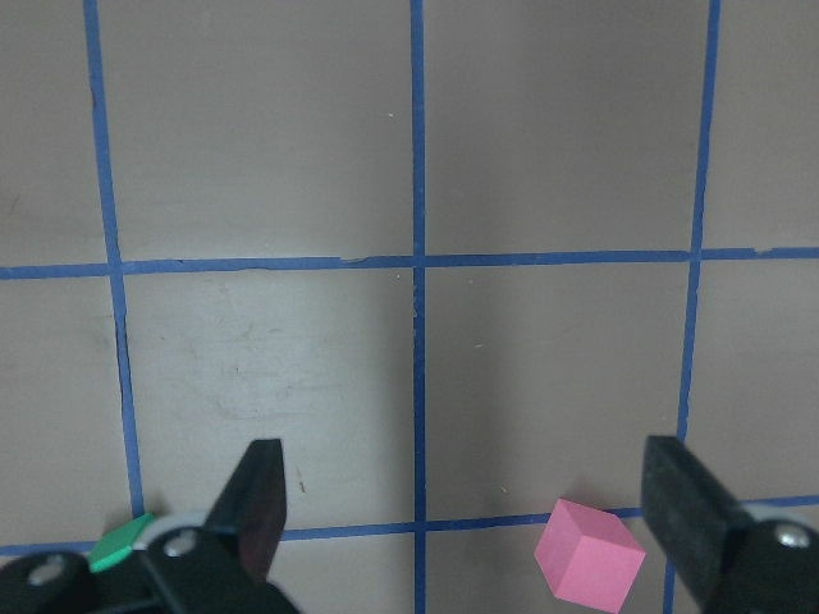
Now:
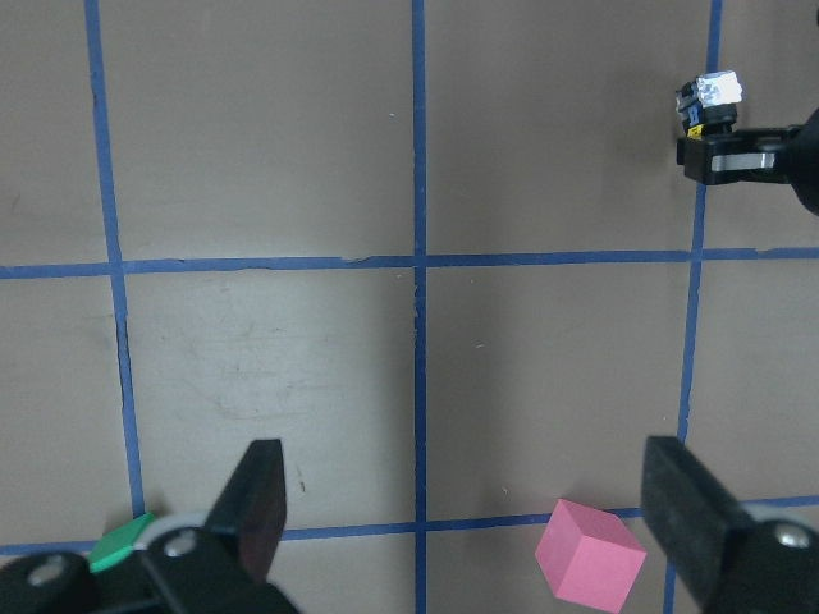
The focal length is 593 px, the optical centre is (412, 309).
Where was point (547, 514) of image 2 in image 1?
[546, 514]
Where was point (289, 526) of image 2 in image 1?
[289, 526]
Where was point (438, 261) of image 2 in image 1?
[437, 261]
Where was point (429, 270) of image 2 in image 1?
[428, 270]
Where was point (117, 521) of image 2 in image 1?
[116, 521]
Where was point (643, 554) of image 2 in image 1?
[642, 554]
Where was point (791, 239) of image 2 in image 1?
[790, 239]
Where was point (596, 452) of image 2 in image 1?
[596, 452]
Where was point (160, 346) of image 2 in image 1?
[159, 346]
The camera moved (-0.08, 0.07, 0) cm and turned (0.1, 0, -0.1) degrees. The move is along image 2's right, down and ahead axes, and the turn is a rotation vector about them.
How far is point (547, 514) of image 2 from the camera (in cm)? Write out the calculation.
Match in image 1: (546, 514)
Lens distortion: small
Without the rotation = (546, 514) rotated by (-0.1, 0, 0.1) degrees = (546, 515)
Disparity in x = 546 - 547 = -1 px, too small to triangulate
Depth by eye ≈ 53.2 cm
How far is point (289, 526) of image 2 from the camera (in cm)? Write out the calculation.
Match in image 1: (289, 526)
Lens distortion: small
Without the rotation = (289, 526) rotated by (-0.1, 0, 0.1) degrees = (289, 527)
Disparity in y = 527 - 526 = 1 px, too small to triangulate
Depth by eye ≈ 51.0 cm
